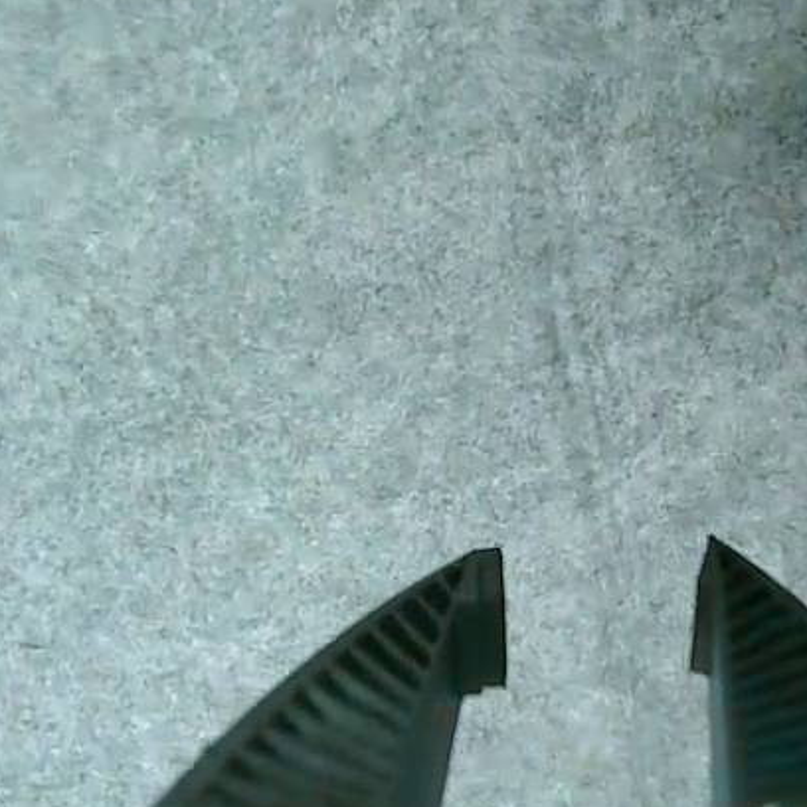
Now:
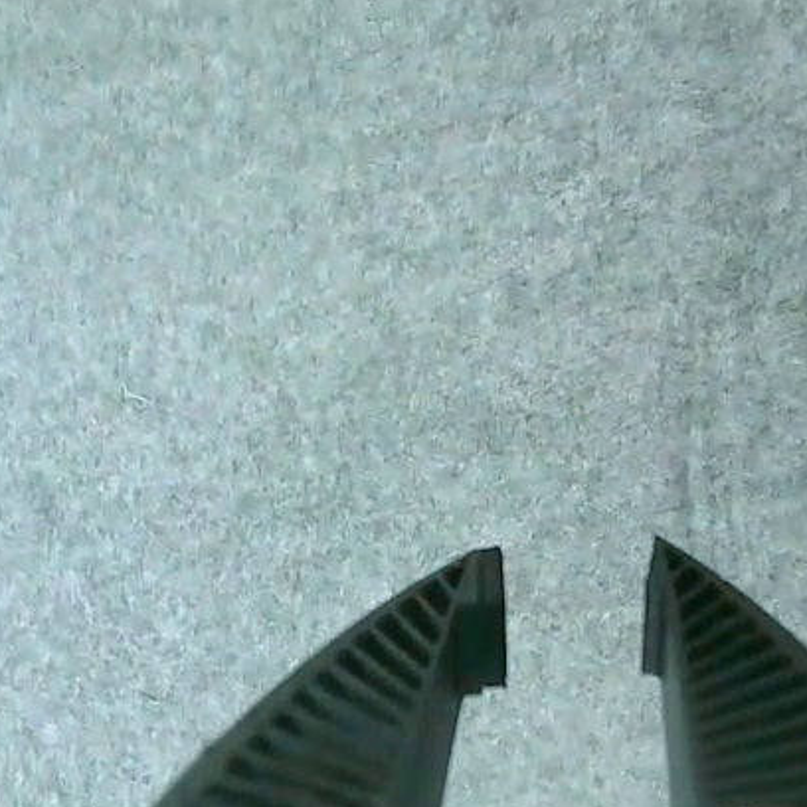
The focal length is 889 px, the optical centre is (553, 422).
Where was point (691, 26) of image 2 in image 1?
out of view
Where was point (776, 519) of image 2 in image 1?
[652, 357]
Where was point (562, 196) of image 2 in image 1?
[372, 35]
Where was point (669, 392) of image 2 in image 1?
[524, 242]
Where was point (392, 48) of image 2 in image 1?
out of view
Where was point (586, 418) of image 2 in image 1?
[441, 282]
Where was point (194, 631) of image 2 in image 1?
[63, 573]
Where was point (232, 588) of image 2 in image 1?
[94, 522]
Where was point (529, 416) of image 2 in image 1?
[379, 289]
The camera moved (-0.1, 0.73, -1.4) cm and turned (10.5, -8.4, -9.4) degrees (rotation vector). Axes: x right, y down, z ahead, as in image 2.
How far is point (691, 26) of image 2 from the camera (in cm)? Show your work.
Same point in image 1: out of view, so can't triangulate
Depth by eye ≈ 28.8 cm
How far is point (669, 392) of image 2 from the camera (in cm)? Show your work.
Same point in image 1: (524, 242)
Lens distortion: small
Without the rotation = (524, 242) rotated by (-10.5, 8.4, 9.4) degrees = (670, 415)
Parallax in y = 415 - 392 = 23 px
Pixels from centre = 415 - 422 = -7 px
Depth = (focal length × move down - pixels from centre × move ahead) / parallax = (889 × 0.73 - (-7) × (-1.4)) / 23 = (648.97 - 9.8) / 23 = 639.17 / 23 = 27.8 cm
